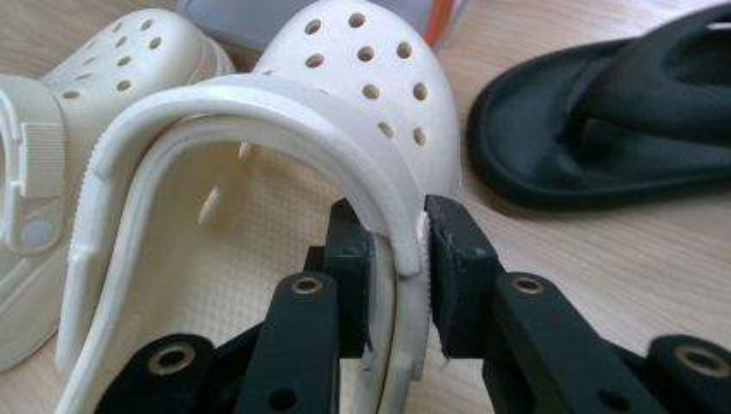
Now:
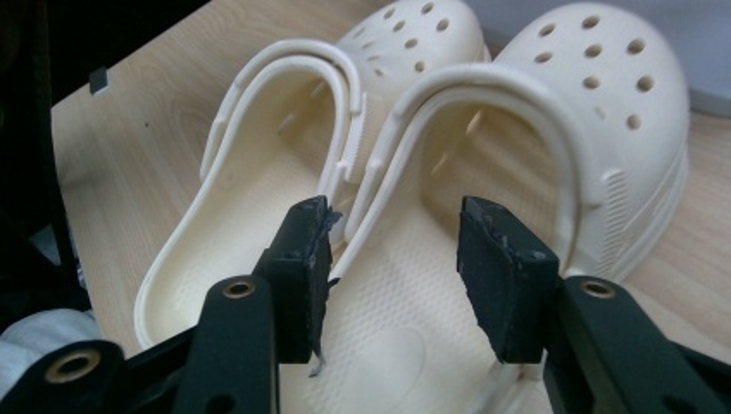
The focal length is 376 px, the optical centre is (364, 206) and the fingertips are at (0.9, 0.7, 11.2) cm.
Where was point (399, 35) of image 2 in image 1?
[117, 51]
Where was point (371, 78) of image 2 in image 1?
[51, 104]
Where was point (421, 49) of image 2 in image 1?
[130, 67]
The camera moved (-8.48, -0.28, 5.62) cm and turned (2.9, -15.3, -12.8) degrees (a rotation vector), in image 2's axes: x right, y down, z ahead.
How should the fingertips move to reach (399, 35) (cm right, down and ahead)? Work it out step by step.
In image 1: (117, 51)
Lens distortion: small
Without the rotation = (117, 51) rotated by (-2.9, 15.3, 12.8) degrees = (276, 55)
Parallax in x = 276 - 399 = -123 px
Pixels from centre = 276 - 364 = -88 px
Depth = (focal length × move right - pixels from centre × move ahead) / parallax = (376 × (-8.48) - (-88) × 5.62) / (-123) = (-3188.48 - (-494.56)) / (-123) = -2693.92 / (-123) = 21.9 cm
Right of the camera = (x - centre x) × depth / focal length = (399 - 364) × 21.9 / 376 = 2.0 cm
Down from the camera = (y - centre y) × depth / focal length = (35 - 206) × 21.9 / 376 = -10.0 cm
Offset = (right, down, depth) - fingertips = (2.0, -10.0, 21.9) - (0.9, 0.7, 11.2) = (1.1, -10.7, 10.7) cm
Between the fingers? no
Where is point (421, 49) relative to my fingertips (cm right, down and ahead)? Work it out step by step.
In image 1: (130, 67)
Lens distortion: small
Without the rotation = (130, 67) rotated by (-2.9, 15.3, 12.8) degrees = (283, 69)
Parallax in x = 283 - 421 = -138 px
Pixels from centre = 283 - 364 = -81 px
Depth = (focal length × move right - pixels from centre × move ahead) / parallax = (376 × (-8.48) - (-81) × 5.62) / (-138) = (-3188.48 - (-455.22)) / (-138) = -2733.26 / (-138) = 19.8 cm
Right of the camera = (x - centre x) × depth / focal length = (421 - 364) × 19.8 / 376 = 3.0 cm
Down from the camera = (y - centre y) × depth / focal length = (49 - 206) × 19.8 / 376 = -8.3 cm
Offset = (right, down, depth) - fingertips = (3.0, -8.3, 19.8) - (0.9, 0.7, 11.2) = (2.1, -9.0, 8.6) cm
Between the fingers? no
